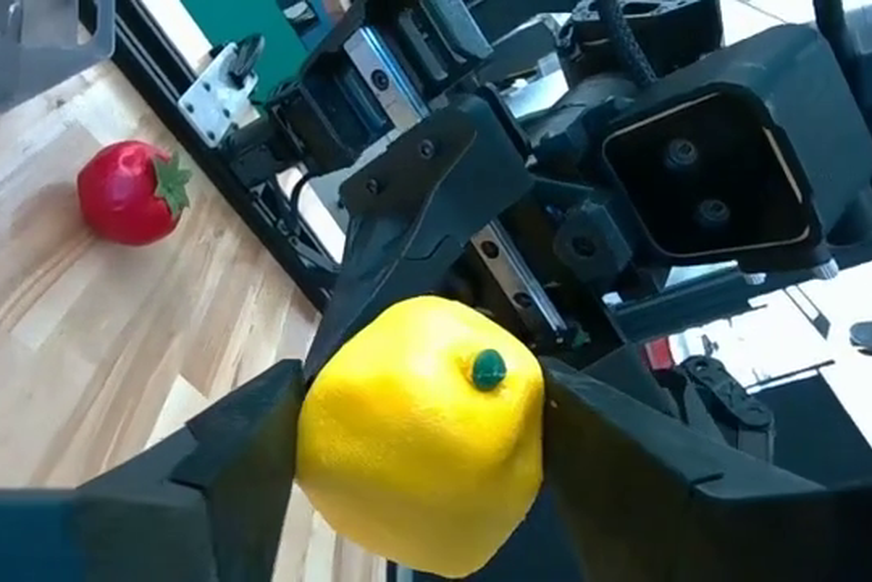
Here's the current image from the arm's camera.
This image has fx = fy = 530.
Input: If the red fruit near x=131, y=183 and the yellow fruit near x=419, y=469 were packed into a tray keeping their left-to-right order from the photo, which end would the yellow fruit near x=419, y=469 go in, left or right?
(A) left
(B) right
Output: (B)
Input: If objects are stored in an array ordered by image column, with index 0 at the left, which gets the last index: the yellow fruit near x=419, y=469 or the red fruit near x=131, y=183?
(A) the yellow fruit
(B) the red fruit
Output: (A)
Input: If you convert top-origin pixel y to y-up coordinates using y' = height - y, which has the larger y', the red fruit near x=131, y=183 or the yellow fruit near x=419, y=469?
(A) the red fruit
(B) the yellow fruit
Output: (A)
